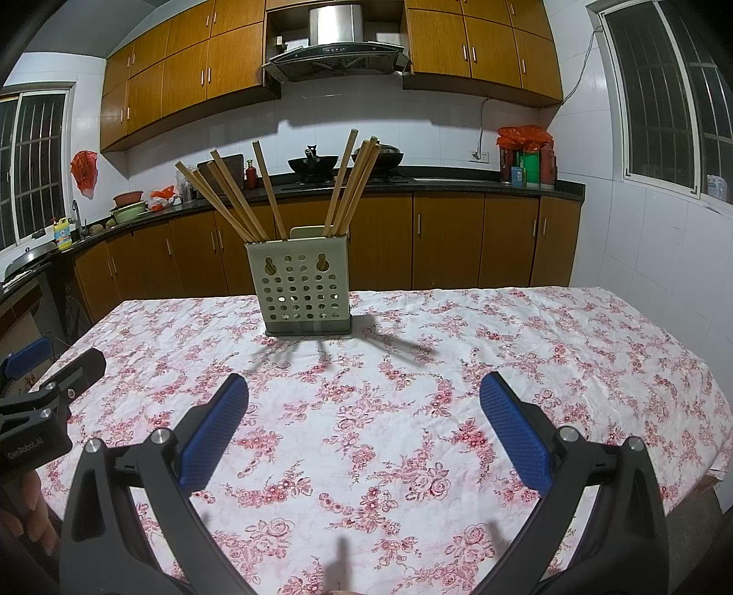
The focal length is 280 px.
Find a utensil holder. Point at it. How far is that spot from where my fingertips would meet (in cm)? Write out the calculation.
Where the fingertips would meet: at (367, 376), depth ≈ 12.9 cm
Utensil holder: at (301, 273), depth ≈ 35.9 cm
Ahead = object depth − fingertip depth = 35.9 − 12.9 = 23.0 cm
Right of the fingertips ≈ -8.3 cm
Down from the fingertips ≈ -6.9 cm
Total distance = √(ahead² + right² + down²) = √(23.0² + (-8.3)² + (-6.9)²) = 25.4 cm
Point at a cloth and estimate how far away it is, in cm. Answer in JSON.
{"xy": [365, 472], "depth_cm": 20.5}
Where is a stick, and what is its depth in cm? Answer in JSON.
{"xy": [332, 209], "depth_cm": 30.7}
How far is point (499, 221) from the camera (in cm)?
146.4
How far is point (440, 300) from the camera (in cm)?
49.1
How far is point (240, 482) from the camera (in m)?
0.19
